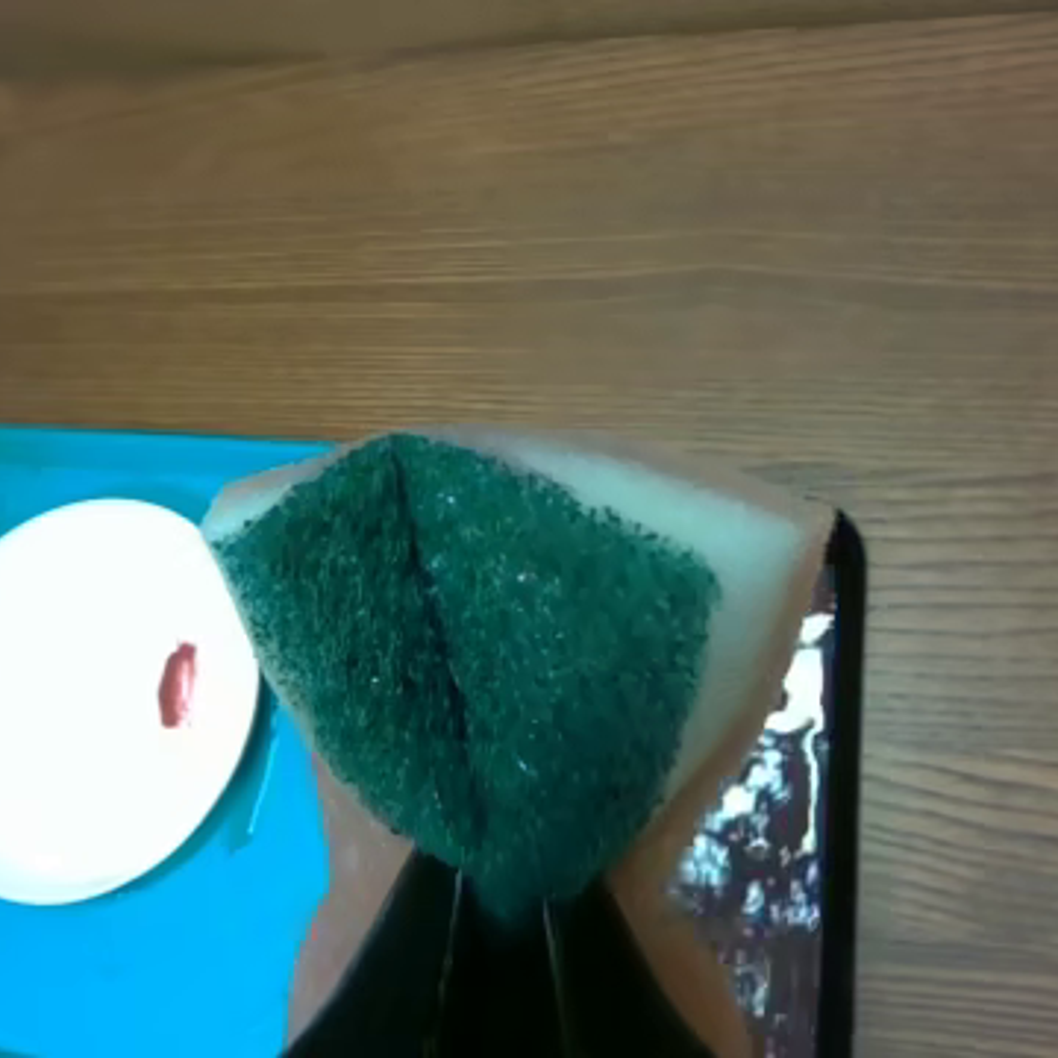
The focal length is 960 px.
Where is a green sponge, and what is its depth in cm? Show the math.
Pixel: (477, 618)
Opposite edges: (348, 780), (577, 500)
Apparent size = √((577 - 348)² + (780 - 500)²) = 362 px
True size ≈ 3.1 cm
Depth = focal length · true size / apparent size = 960 · 3.1 / 362 = 8.2 cm
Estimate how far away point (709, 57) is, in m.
0.512
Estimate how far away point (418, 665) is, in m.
0.080
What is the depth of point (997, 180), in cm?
45.3
